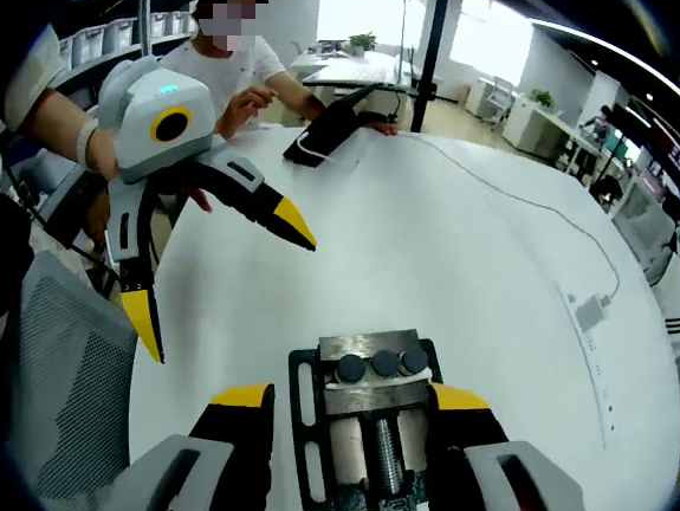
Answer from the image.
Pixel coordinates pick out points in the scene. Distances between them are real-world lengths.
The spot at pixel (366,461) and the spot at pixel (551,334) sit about 28 cm from each other.
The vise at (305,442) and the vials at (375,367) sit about 9 cm from each other.
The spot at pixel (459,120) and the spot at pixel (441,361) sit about 395 cm from each other.
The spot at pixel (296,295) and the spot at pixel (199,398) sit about 15 cm from each other.
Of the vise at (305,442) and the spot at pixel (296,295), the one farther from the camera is the spot at pixel (296,295).
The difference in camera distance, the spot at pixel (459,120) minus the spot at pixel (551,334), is 283 cm.
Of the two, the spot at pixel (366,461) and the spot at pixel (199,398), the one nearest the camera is the spot at pixel (366,461).
